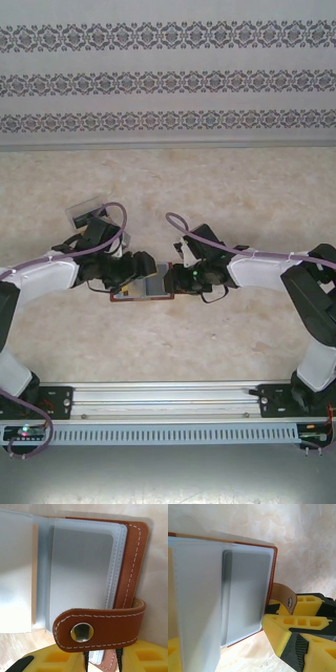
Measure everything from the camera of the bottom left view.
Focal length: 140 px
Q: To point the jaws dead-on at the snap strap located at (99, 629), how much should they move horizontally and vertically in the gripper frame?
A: left 0cm, then up 3cm
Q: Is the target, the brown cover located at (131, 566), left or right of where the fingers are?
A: right
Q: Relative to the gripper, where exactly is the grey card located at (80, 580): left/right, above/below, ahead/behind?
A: left 2cm, then up 4cm, then forward 2cm
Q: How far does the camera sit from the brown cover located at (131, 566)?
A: 7cm
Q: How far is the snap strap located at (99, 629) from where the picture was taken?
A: 6cm
